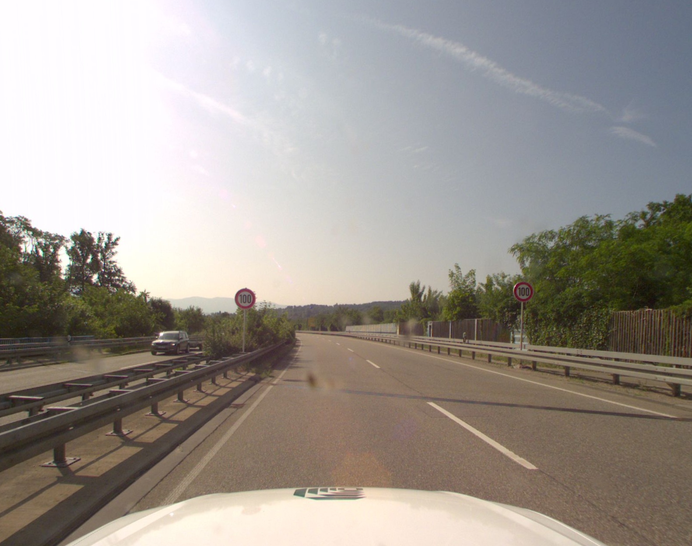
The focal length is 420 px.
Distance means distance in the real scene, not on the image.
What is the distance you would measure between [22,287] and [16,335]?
10.8 ft

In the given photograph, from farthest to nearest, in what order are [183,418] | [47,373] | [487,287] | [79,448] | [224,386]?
[487,287] > [47,373] > [224,386] > [183,418] > [79,448]

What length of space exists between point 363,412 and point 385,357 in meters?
15.2

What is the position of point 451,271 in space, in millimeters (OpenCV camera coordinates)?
(7778, 8, 32439)

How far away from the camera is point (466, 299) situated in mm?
31076

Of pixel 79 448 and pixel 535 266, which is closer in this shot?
pixel 79 448

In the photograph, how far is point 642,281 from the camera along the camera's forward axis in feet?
54.0

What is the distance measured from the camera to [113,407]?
4.86 meters

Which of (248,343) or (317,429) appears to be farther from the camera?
(248,343)

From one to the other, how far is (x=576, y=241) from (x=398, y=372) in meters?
10.3

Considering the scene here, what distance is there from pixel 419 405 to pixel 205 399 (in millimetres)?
4452

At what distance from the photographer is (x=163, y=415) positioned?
6.83 metres

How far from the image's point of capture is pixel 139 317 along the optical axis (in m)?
38.0

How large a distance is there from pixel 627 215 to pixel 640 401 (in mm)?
12556

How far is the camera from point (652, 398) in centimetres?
884

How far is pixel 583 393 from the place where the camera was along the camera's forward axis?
9925 millimetres

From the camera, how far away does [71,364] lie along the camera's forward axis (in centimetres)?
2023

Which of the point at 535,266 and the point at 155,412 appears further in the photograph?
the point at 535,266

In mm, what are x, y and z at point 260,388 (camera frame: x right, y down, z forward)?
(-2278, 3042, 10855)

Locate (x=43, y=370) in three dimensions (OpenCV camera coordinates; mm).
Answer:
(-13079, 4126, 17204)

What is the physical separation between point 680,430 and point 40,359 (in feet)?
79.7

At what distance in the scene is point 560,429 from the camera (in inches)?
249

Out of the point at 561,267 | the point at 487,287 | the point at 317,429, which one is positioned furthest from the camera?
the point at 487,287
